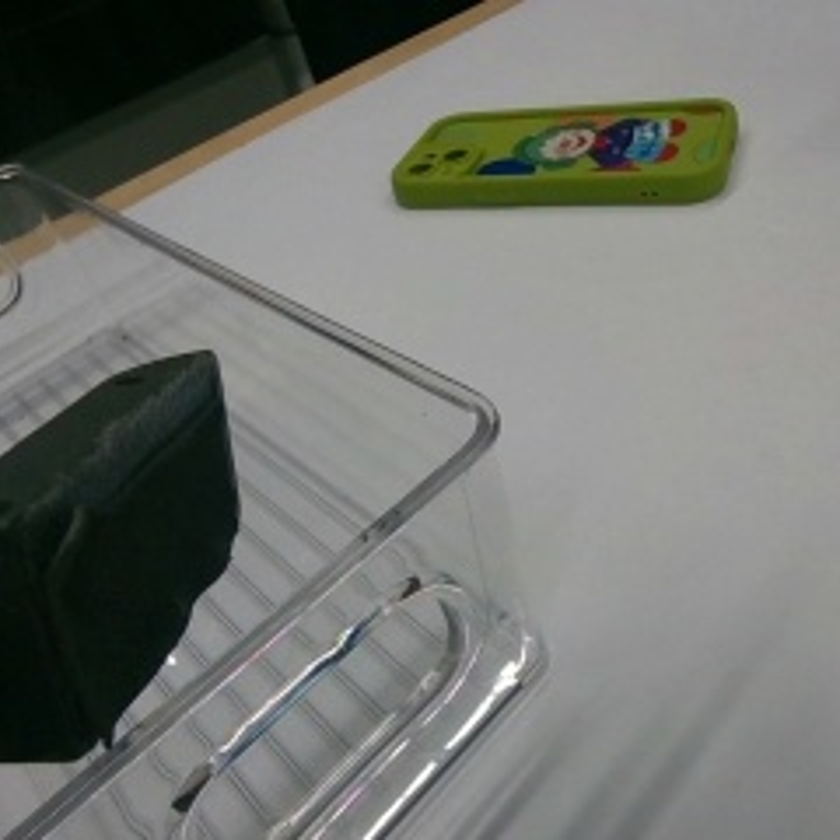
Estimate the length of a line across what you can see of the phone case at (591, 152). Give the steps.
Actual size: about 15.2 cm
Opposite edges: (407, 157), (732, 149)
Size in pixels = sqrt((732 - 407)^2 + (157 - 149)^2) = 325 px
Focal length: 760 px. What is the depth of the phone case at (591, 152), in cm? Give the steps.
Distance = focal length * actual size / size in pixels = 760 * 15.2 / 325 = 35.5 cm
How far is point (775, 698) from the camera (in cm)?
15.7
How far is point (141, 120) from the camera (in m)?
1.603
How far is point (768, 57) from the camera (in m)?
0.407
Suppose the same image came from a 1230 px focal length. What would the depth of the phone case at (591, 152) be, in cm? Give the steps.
Distance = focal length * actual size / size in pixels = 1230 * 15.2 / 325 = 57.5 cm
